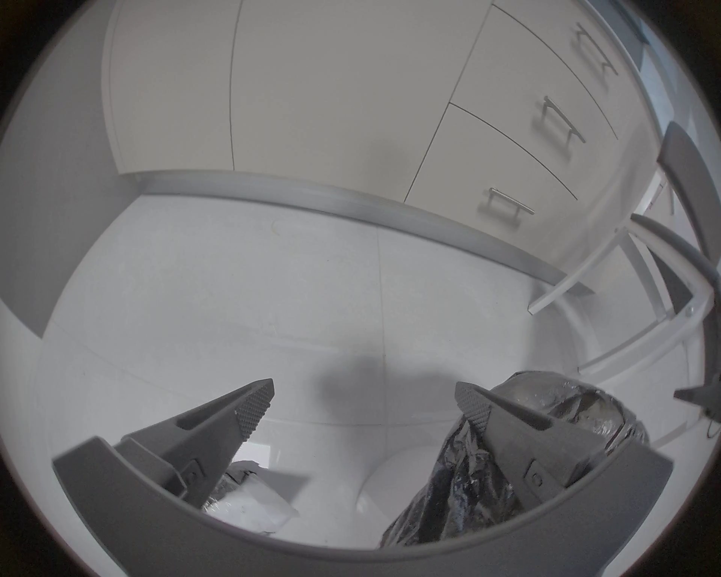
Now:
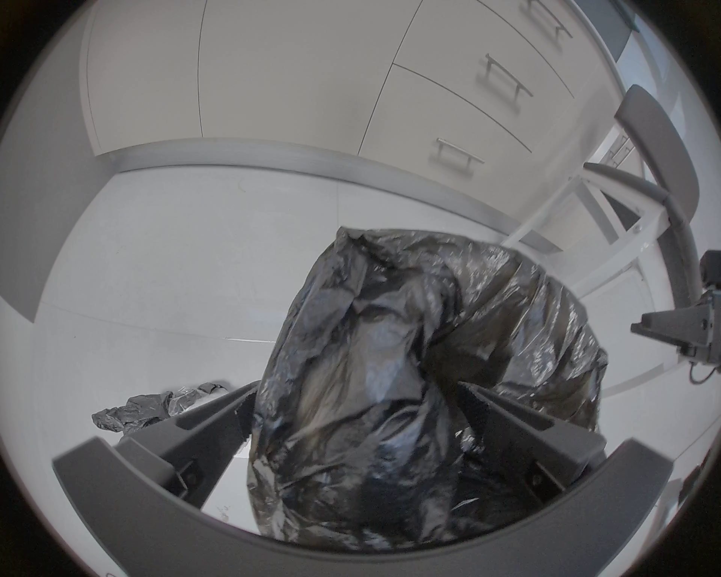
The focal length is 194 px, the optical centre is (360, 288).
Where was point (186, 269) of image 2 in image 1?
[211, 326]
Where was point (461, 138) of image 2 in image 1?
[513, 187]
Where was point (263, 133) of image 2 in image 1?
[301, 171]
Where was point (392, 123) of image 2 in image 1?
[444, 170]
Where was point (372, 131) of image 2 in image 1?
[421, 177]
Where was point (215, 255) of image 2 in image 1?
[244, 311]
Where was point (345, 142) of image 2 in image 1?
[391, 187]
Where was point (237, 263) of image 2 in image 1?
[268, 324]
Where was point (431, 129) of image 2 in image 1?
[483, 178]
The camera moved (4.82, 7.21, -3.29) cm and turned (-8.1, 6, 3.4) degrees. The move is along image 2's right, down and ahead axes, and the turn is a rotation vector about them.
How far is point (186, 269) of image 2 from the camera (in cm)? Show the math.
Match in image 1: (211, 326)
Lens distortion: too large to triangulate
Estimated depth ≈ 27.1 cm
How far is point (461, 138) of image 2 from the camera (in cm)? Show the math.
Match in image 1: (513, 187)
Lens distortion: too large to triangulate
Estimated depth ≈ 37.0 cm
